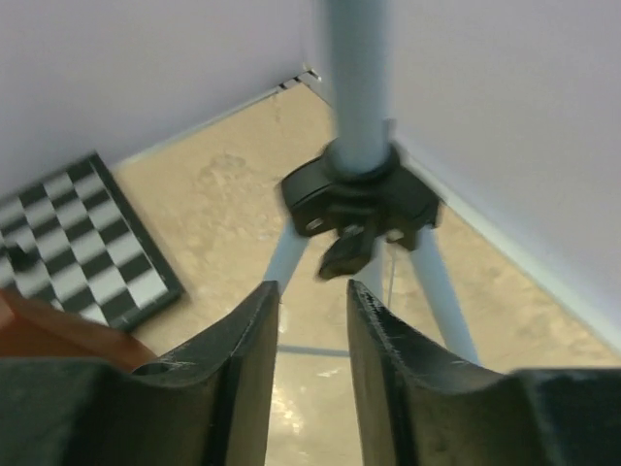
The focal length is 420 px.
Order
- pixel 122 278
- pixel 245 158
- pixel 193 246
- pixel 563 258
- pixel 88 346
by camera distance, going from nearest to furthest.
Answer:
pixel 88 346
pixel 563 258
pixel 122 278
pixel 193 246
pixel 245 158

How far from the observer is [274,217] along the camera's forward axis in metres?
0.542

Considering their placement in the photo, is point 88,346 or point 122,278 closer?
point 88,346

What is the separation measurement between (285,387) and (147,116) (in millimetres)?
475

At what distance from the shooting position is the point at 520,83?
1.268 feet

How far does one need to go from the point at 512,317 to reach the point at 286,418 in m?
0.248

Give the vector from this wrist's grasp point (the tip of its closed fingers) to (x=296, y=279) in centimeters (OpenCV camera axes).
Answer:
(-1.6, 2.5, 33.7)

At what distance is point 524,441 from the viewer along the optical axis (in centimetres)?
3.1

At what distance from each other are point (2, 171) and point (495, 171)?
25.68 inches

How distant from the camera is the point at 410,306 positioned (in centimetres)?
44.7

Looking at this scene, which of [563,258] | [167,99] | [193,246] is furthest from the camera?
[167,99]

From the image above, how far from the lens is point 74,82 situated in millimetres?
573

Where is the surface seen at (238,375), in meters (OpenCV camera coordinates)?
(-0.012, 0.024, 0.071)

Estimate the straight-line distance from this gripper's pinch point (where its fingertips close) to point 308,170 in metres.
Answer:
0.055

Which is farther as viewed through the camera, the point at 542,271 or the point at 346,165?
the point at 542,271

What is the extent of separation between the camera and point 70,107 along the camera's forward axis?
59.1 centimetres

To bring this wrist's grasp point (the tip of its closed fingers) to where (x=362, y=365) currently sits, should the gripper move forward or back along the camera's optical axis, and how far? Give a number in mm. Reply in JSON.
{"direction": "back", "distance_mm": 48}

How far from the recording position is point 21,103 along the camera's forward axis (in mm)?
555

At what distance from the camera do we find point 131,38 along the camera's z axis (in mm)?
579

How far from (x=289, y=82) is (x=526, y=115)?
44.6 centimetres

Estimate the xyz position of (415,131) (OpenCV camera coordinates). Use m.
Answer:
(0.141, -0.136, 0.564)

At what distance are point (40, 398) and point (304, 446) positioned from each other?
15.36 inches

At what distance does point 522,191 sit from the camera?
44.8 centimetres

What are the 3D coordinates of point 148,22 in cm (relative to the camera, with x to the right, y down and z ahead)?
(-22.1, -28.7, 57.8)

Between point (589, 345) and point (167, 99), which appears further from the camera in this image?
point (167, 99)

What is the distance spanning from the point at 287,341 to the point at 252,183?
238 mm

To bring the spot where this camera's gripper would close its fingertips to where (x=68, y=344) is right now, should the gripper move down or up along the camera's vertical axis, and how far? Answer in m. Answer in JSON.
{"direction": "down", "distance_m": 0.051}
